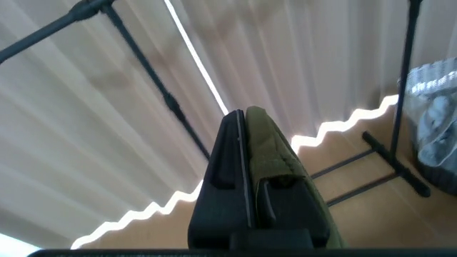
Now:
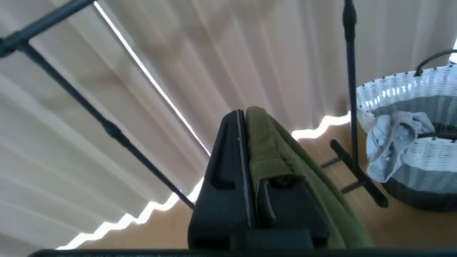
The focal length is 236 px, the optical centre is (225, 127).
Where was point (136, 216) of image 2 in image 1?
[162, 205]
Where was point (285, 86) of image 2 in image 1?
[324, 74]
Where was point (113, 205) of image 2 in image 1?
[141, 193]
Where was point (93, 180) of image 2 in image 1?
[125, 165]
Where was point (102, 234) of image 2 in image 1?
[125, 224]
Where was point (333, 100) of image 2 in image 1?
[366, 93]
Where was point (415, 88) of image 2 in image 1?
out of view
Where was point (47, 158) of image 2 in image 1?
[84, 139]
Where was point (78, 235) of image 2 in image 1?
[102, 224]
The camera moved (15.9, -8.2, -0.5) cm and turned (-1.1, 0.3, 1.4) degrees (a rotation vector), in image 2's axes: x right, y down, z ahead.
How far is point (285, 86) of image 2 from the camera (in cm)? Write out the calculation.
Same point in image 1: (324, 74)
Lens distortion: small
With the camera's turn undone = (324, 74) rotated by (1.1, -0.3, -1.4) degrees = (322, 67)
Shift in x = 322 - 285 = 37 px
Pixels from centre = 322 - 225 = 97 px
Depth = (focal length * move right - pixels from centre * move ahead) / shift = (236 * 15.9 - 97 * (-0.5)) / 37 = (3752.4 - (-48.5)) / 37 = 3800.9 / 37 = 102.7 cm
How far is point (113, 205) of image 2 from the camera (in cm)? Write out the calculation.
Same point in image 1: (141, 193)
Lens distortion: small
With the camera's turn undone = (141, 193) rotated by (1.1, -0.3, -1.4) degrees = (142, 190)
Shift in x = 142 - 113 = 29 px
Pixels from centre = 142 - 225 = -83 px
Depth = (focal length * move right - pixels from centre * move ahead) / shift = (236 * 15.9 - (-83) * (-0.5)) / 29 = (3752.4 - 41.5) / 29 = 3710.9 / 29 = 128.0 cm
